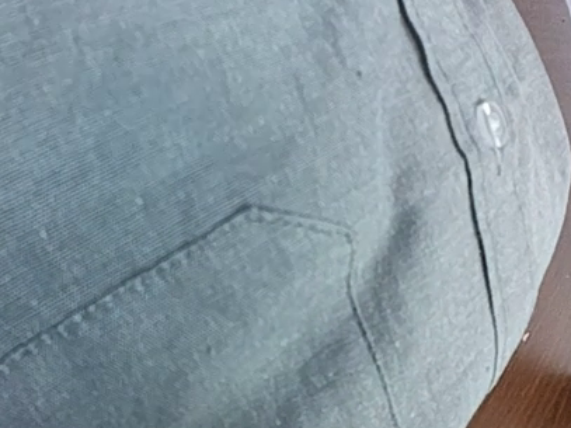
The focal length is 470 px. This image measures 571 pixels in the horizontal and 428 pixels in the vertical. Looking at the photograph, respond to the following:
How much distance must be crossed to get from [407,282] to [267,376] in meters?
0.04

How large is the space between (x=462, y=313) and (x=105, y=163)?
0.321ft

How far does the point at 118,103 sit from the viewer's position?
0.222 ft

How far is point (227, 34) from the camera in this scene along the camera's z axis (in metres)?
0.08

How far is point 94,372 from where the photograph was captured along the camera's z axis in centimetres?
6.4

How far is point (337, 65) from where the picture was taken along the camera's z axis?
0.09 meters

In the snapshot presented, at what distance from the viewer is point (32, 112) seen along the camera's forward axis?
59 millimetres

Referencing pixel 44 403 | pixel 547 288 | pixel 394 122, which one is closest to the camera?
pixel 44 403

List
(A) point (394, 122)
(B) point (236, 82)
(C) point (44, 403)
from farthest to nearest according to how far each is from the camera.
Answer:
(A) point (394, 122) > (B) point (236, 82) > (C) point (44, 403)

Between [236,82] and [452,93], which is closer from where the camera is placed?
[236,82]

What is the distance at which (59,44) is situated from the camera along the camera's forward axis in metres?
0.06

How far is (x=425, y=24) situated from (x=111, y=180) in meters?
0.09

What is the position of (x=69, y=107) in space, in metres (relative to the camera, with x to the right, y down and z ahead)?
(-0.031, -0.016, 0.063)

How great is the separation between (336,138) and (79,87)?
50mm

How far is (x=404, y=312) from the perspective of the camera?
0.10 m

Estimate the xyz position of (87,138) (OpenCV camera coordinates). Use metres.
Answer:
(-0.029, -0.012, 0.065)

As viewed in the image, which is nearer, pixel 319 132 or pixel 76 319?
pixel 76 319

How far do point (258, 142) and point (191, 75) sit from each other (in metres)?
0.02

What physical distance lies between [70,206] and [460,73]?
0.11 m

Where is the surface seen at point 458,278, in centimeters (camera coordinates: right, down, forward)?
(4.6, 1.6, 11.9)

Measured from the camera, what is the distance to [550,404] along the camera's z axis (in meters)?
0.28

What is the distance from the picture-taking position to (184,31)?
74 millimetres
